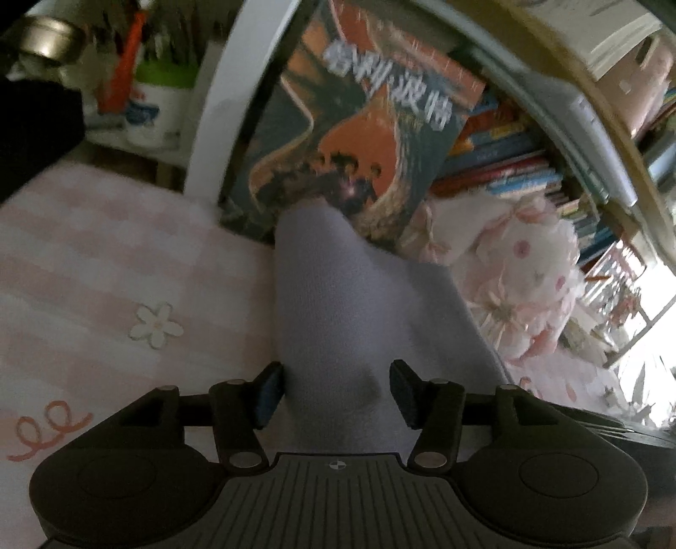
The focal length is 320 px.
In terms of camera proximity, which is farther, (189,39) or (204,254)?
(189,39)

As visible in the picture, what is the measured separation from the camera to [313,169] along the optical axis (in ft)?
0.817

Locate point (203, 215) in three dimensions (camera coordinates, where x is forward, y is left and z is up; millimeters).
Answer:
(273, 127, 71)

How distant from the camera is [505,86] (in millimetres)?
258

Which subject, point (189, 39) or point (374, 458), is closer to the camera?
point (374, 458)

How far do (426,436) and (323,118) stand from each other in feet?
0.787

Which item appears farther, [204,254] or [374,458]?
[204,254]

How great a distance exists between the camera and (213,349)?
19.1 centimetres

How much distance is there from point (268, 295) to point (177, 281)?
0.072 m

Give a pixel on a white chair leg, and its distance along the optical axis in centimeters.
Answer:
[228,97], 22.2 centimeters

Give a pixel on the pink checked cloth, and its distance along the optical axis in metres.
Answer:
(106, 262), 0.188 metres

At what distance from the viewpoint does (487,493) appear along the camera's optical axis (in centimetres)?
4.6

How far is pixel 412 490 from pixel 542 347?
1.239 ft

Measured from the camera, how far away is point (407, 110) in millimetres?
225

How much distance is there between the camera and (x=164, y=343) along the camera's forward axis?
176mm

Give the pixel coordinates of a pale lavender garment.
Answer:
[338,303]

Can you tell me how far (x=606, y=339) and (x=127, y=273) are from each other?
2.911ft

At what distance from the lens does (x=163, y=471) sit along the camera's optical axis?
50 mm

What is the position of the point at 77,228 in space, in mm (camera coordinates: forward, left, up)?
(190, 215, 52)

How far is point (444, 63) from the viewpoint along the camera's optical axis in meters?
0.207
